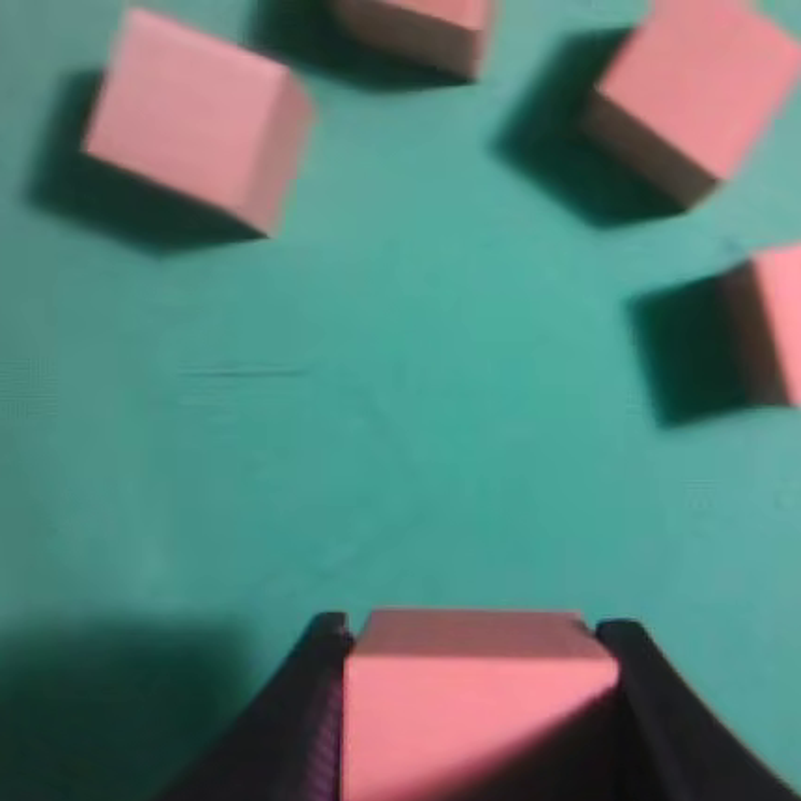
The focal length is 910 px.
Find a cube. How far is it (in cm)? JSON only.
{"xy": [200, 116], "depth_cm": 17.5}
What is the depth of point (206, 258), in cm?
20.4
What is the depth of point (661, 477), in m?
0.21
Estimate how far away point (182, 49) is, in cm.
17.4
